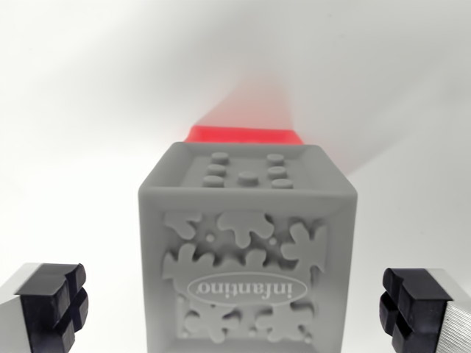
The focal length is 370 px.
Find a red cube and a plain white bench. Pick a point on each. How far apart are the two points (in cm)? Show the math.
Red cube: pixel (243, 135), depth ≈ 18.5 cm
Plain white bench: pixel (81, 110), depth ≈ 19.3 cm
Gap across the image ≈ 8.4 cm
Depth gap = 19.3 - 18.5 = 0.8 cm
Total distance = sqrt(gap across the image^2 + depth gap^2) = sqrt(8.4^2 + 0.8^2) = 8.4 cm
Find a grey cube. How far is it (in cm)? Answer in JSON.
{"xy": [246, 250], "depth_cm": 10.2}
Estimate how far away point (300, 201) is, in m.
0.097
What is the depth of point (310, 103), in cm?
19.1
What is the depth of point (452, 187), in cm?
20.3
